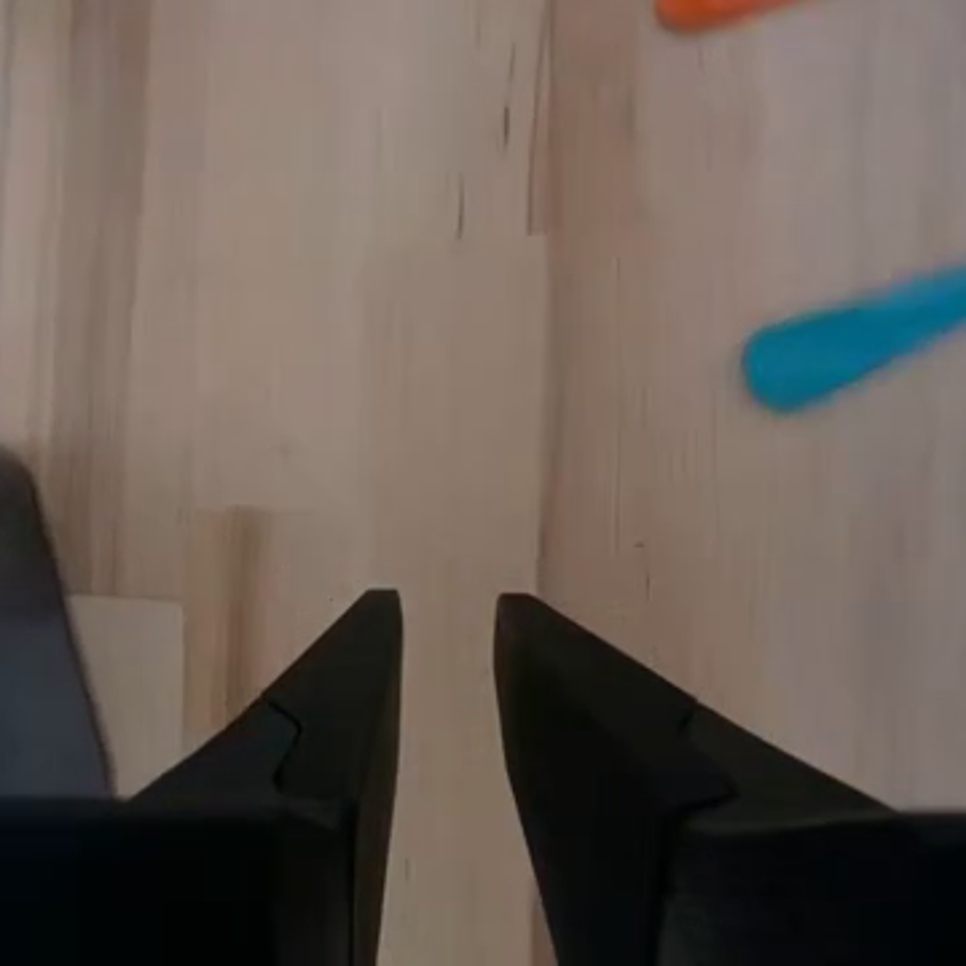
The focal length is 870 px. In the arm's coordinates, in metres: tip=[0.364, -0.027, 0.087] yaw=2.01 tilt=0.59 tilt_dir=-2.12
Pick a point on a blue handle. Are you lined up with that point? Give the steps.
Blue handle: pixel (819, 350)
Going straight down, the gripper lands at: (568, 628)
Offset right in the image ~ 0.054 m
Offset up in the image ~ 0.058 m
Image right, in the arm's axes = (cos(yaw), sin(yaw)) = (cos(2.01), sin(2.01)) = (-0.425, 0.905)
Image up, in the arm's axes = (-sin(yaw), cos(yaw)) = (-0.905, -0.425)
Move = offset right * image right + offset up * image up = 0.054 * (-0.425, 0.905) + 0.058 * (-0.905, -0.425) = (-0.075, 0.024) m
New position = tip + move = (0.364, -0.027) + (-0.075, 0.024) = (0.289, -0.003) m
Distance to move = sqrt((-0.075)**2 + 0.024**2) = 0.079 m
Lined up (within 0.02 m)? 0.079 >= 0.02, so no
